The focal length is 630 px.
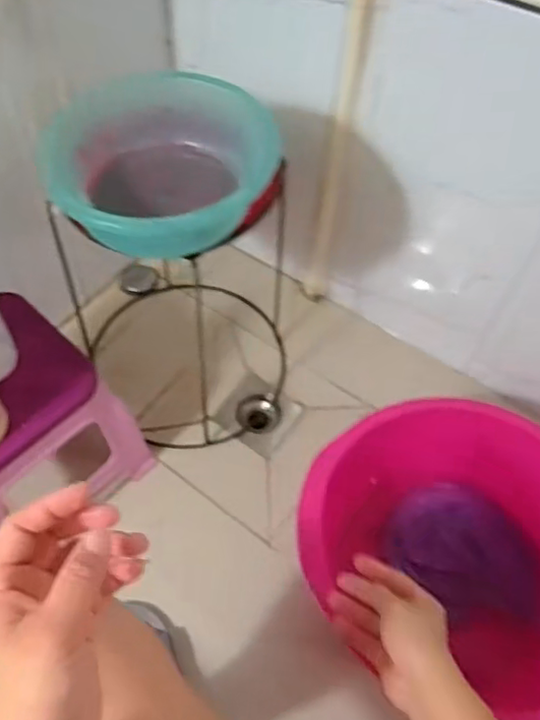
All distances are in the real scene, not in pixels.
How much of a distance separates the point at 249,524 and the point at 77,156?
0.615 metres

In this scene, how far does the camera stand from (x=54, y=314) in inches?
44.19

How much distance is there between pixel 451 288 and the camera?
1.083 m

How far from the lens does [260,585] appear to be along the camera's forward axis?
38.19 inches

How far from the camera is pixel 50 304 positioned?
110.9 centimetres

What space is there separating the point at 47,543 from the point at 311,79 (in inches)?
36.60

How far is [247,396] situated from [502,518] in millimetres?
457

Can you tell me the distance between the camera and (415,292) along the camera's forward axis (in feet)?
3.686

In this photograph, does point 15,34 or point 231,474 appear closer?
point 15,34

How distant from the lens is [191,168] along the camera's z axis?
2.466ft

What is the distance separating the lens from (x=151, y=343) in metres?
1.196

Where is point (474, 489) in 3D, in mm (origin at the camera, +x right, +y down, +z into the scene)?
(295, 189, 959)

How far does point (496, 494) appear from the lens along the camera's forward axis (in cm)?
94.1

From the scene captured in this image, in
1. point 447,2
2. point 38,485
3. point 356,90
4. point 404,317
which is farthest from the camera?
point 404,317

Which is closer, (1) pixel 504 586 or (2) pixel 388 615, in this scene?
(2) pixel 388 615

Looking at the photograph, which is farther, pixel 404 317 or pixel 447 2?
pixel 404 317

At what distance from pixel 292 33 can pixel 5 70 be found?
47.1 centimetres

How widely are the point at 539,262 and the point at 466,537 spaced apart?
48.4 cm

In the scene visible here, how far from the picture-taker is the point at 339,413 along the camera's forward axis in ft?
3.793

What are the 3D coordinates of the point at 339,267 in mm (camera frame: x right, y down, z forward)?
(125, -171, 1178)

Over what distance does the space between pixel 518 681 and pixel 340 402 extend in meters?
0.499

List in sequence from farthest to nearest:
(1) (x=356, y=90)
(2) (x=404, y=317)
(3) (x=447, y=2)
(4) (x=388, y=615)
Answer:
(2) (x=404, y=317) > (1) (x=356, y=90) > (3) (x=447, y=2) > (4) (x=388, y=615)

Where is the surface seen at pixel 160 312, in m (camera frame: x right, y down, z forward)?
(-0.219, -0.094, 1.223)
